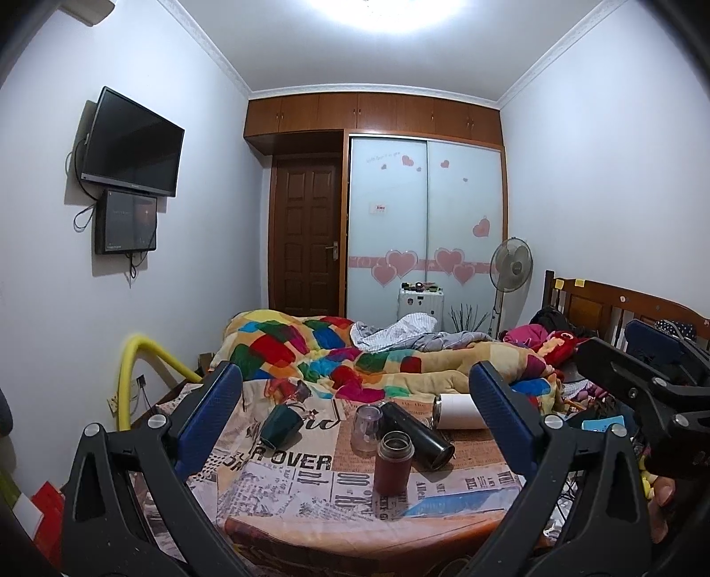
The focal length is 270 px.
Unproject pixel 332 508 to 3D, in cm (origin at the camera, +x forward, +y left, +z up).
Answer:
(33.9, 3.9, -36.7)

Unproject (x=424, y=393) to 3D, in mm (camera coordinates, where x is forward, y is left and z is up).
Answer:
(863, -234, -365)

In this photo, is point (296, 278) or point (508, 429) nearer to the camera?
point (508, 429)

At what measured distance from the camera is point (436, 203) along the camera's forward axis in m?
2.314

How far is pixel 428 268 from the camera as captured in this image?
7.857 ft

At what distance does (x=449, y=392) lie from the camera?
2.709ft

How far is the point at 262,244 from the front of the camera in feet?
9.984

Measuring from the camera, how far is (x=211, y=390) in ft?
0.301

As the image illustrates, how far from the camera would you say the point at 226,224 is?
2167 mm

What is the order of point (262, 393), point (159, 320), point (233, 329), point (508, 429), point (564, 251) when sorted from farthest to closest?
1. point (564, 251)
2. point (159, 320)
3. point (233, 329)
4. point (262, 393)
5. point (508, 429)

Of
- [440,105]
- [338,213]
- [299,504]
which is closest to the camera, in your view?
[299,504]

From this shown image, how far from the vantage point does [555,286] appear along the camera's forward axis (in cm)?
146.8

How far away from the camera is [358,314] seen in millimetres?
2486

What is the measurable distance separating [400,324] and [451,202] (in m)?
1.496

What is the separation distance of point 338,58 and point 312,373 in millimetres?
2292

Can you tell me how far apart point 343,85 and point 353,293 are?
6.644 feet

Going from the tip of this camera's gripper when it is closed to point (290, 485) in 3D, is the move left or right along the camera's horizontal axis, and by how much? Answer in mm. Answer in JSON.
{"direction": "left", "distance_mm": 117}

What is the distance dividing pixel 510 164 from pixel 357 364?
2.329 m

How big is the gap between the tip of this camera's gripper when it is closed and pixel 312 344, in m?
1.102

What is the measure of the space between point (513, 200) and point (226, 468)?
2.695 metres

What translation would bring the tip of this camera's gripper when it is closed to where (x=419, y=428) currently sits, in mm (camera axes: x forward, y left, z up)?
(346, -126, -246)

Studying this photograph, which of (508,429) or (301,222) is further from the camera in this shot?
(301,222)

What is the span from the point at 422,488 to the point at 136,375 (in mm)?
1474

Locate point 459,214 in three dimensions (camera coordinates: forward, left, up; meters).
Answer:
(2.312, -0.951, 0.652)

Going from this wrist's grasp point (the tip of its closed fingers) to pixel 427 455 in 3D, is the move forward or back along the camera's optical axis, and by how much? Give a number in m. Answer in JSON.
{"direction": "forward", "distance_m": 0.286}

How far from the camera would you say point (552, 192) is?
59.38 inches
